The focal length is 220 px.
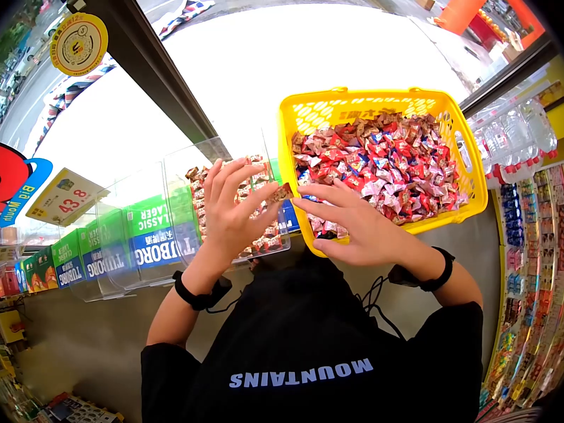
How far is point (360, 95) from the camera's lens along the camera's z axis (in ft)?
1.250

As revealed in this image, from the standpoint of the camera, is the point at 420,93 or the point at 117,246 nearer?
the point at 420,93

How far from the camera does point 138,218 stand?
0.594m

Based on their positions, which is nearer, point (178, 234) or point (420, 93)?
point (420, 93)

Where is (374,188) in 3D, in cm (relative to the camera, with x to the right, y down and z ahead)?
(18.8, -4.8, 41.1)

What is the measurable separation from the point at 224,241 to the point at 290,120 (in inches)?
11.40

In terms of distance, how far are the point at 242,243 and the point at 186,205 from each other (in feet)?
1.158

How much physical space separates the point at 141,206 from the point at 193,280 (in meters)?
0.451

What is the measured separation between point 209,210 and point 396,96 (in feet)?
1.475

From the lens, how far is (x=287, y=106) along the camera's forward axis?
38.4cm

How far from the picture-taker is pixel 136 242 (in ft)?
1.911

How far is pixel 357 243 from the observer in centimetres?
24.7

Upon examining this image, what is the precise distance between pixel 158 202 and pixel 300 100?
0.517 meters

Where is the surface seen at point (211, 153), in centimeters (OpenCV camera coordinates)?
(-20.4, -17.2, 59.3)

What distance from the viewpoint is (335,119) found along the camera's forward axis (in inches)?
18.37

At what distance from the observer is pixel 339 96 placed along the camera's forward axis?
380mm

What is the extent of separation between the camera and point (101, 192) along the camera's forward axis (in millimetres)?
479

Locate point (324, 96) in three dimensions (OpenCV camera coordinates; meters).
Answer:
(0.084, -0.225, 0.375)

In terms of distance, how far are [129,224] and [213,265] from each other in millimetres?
496

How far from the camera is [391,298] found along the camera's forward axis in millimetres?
2000
